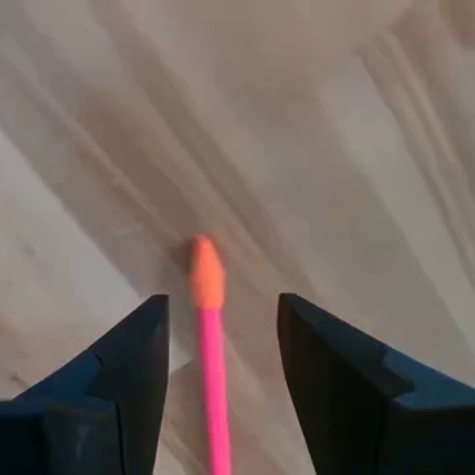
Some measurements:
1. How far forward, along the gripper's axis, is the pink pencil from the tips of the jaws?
Around 3.7cm.
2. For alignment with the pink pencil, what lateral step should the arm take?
Left by 0.4cm.
